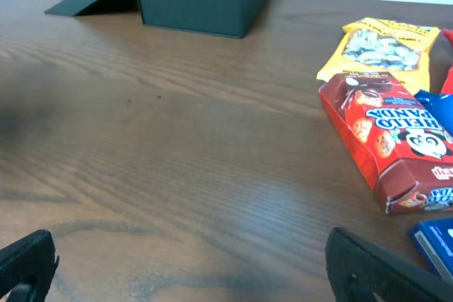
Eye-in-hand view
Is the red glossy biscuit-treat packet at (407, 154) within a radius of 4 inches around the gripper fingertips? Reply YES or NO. NO
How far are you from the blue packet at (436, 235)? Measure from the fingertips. about 7.8 inches
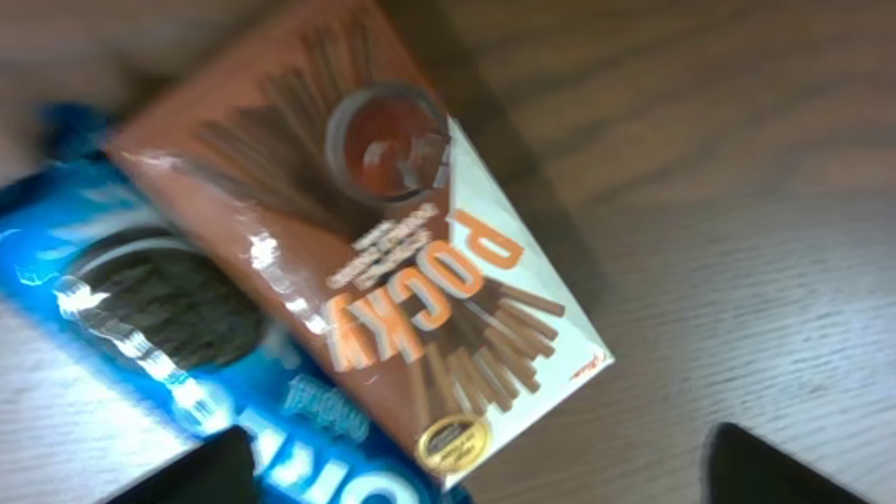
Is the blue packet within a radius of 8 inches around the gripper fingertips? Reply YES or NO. YES
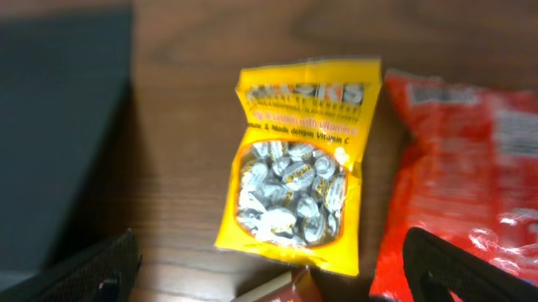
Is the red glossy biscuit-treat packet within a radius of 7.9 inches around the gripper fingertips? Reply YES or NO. YES
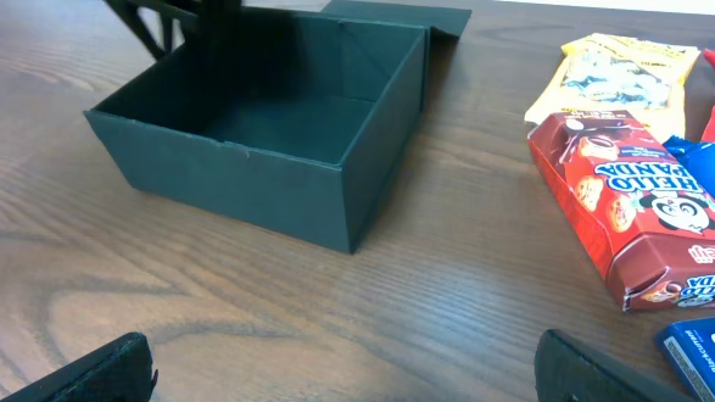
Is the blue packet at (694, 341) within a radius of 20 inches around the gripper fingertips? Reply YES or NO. YES
